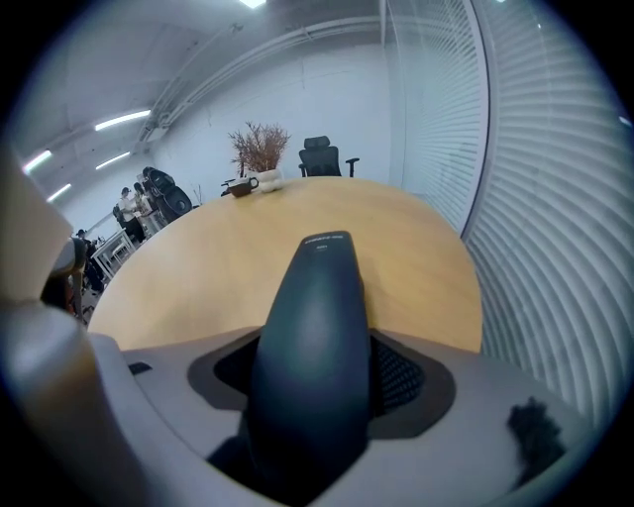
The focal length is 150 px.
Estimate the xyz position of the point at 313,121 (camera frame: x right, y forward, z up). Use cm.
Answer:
(-4.4, 206.0, 220.7)

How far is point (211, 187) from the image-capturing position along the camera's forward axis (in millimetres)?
3329

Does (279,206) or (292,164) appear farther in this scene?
(292,164)

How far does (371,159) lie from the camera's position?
7.018 ft

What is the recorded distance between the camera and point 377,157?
208.7 cm

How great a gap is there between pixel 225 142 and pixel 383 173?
3.382 metres

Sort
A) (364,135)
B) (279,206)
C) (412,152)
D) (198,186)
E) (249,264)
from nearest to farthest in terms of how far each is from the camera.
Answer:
1. (249,264)
2. (279,206)
3. (412,152)
4. (364,135)
5. (198,186)

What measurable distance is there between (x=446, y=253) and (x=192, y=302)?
0.381 m

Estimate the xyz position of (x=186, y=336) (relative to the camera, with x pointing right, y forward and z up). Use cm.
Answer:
(-14.7, 12.5, -9.6)

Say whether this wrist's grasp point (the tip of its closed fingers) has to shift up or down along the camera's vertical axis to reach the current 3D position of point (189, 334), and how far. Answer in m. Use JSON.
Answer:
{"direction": "down", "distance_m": 0.041}

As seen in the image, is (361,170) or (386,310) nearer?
(386,310)

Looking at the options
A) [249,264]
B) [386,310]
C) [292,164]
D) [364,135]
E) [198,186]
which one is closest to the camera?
[386,310]

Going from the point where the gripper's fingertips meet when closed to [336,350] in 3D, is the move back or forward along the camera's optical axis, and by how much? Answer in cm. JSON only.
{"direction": "back", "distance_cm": 3.5}

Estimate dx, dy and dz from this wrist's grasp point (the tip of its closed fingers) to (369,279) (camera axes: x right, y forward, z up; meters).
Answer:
(0.070, 0.065, 0.019)

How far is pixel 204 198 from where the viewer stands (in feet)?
11.640

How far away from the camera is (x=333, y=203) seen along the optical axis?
39.2 centimetres

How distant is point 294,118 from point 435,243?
3.039 m

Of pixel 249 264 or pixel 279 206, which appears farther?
pixel 279 206

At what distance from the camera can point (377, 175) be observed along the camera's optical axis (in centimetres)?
224.1

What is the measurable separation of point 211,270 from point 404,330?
275mm

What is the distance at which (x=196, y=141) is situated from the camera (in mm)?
2630

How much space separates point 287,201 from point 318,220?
178mm

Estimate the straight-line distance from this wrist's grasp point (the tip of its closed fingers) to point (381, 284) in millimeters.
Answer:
101

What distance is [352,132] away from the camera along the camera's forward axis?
1.993 m

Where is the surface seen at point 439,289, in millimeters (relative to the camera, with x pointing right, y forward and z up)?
(146, 145, -45)

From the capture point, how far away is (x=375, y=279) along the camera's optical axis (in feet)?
0.558

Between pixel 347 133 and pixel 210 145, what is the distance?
10.325 ft
